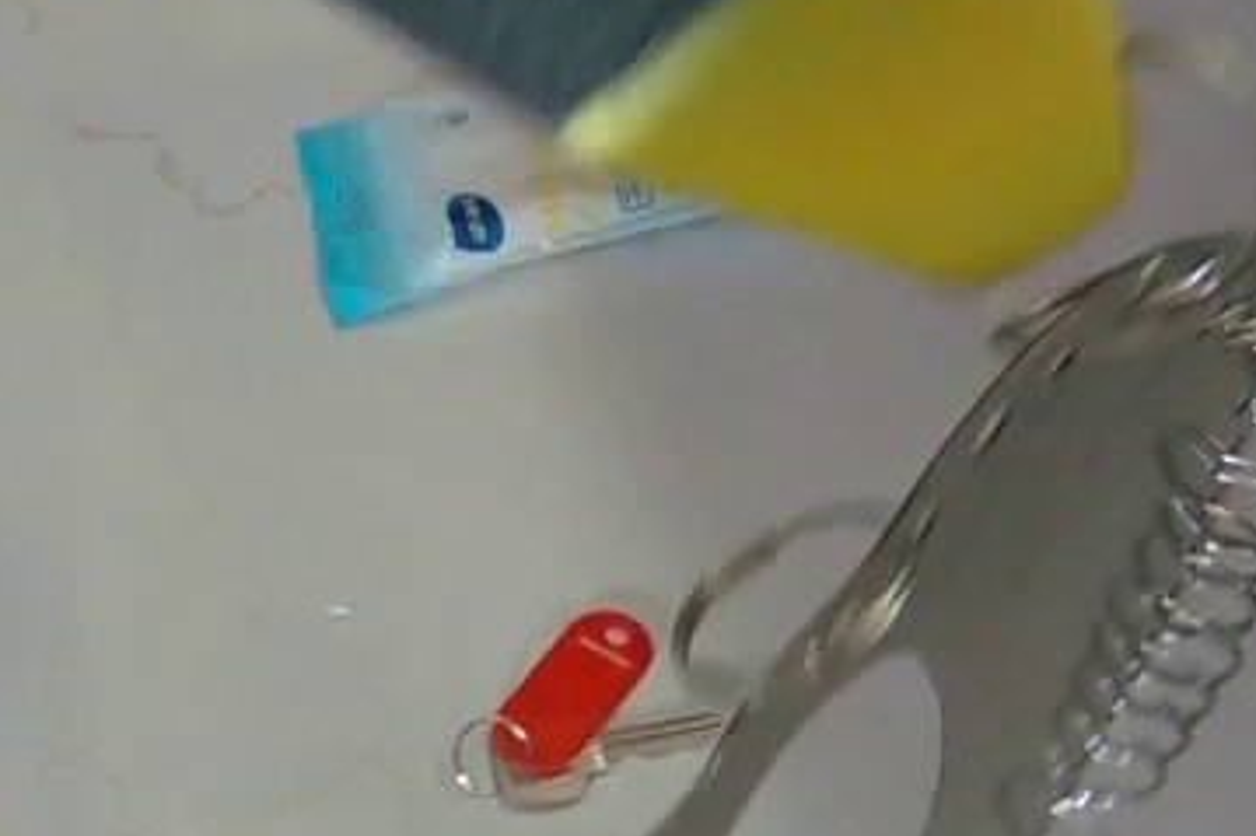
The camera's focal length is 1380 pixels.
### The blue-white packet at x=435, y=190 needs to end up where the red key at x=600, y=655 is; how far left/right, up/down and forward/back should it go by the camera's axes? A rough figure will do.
right 39 millimetres, down 134 millimetres, back 85 millimetres

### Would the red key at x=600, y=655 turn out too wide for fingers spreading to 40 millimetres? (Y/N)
N

